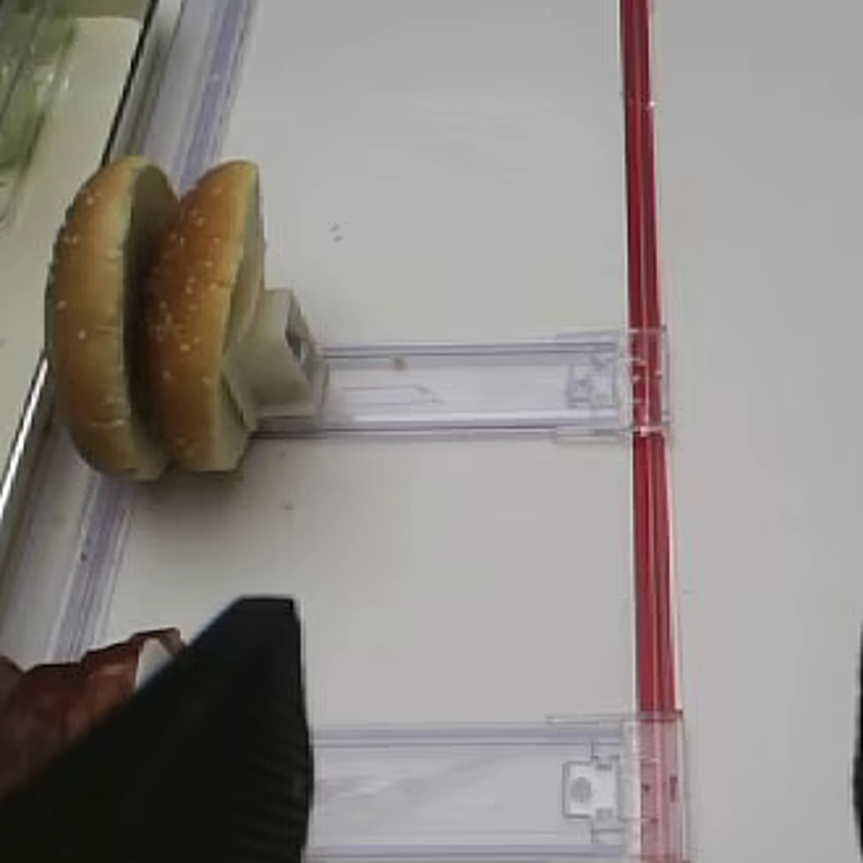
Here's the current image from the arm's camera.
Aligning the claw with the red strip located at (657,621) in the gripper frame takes 22 millimetres to the right and 131 millimetres down.
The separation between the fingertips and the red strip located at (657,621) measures 247 millimetres.
